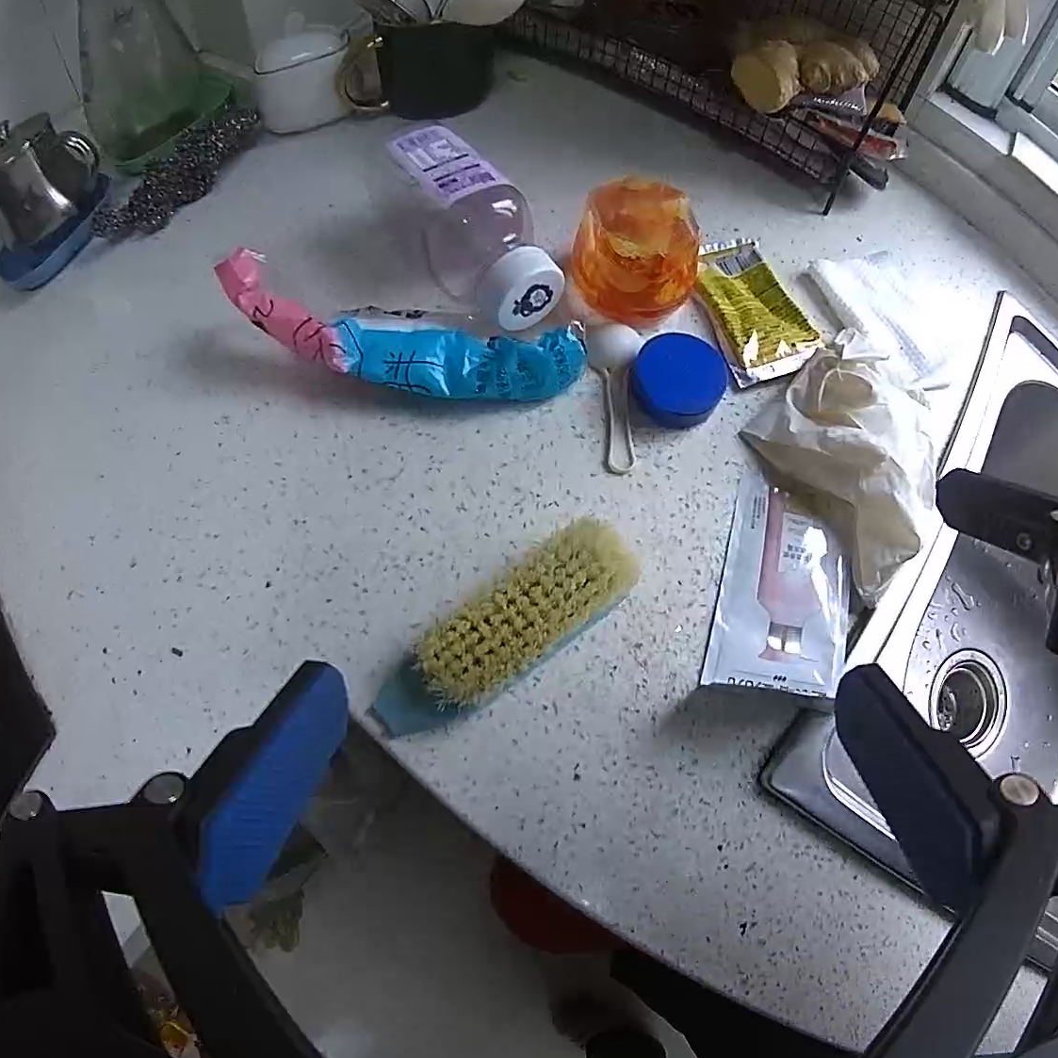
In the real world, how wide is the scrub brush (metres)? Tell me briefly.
A gripper closing on the scrub brush needs an opening of about 0.033 m.
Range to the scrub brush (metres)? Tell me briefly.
Along the camera's viewing axis, the scrub brush is 0.211 m out.
